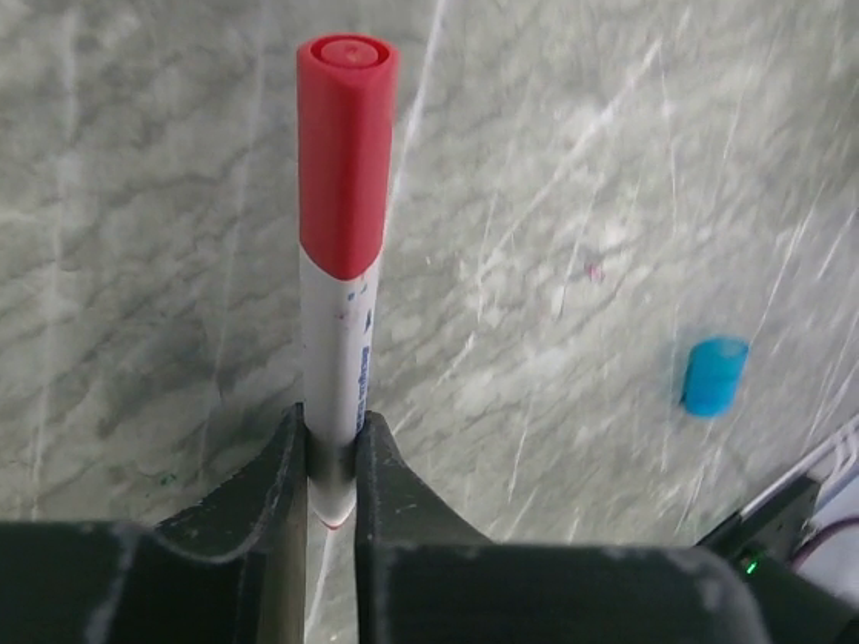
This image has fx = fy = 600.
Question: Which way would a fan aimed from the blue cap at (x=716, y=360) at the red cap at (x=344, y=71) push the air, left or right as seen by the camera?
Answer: Left

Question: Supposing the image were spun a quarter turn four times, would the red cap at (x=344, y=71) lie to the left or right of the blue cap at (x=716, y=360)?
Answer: Left

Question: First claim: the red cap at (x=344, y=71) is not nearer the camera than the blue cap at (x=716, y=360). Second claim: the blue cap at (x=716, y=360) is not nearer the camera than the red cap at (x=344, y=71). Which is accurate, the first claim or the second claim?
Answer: The second claim

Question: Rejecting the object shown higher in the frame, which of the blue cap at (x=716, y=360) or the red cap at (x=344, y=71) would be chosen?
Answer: The blue cap

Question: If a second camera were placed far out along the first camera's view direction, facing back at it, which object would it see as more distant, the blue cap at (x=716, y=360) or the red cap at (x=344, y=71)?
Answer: The red cap

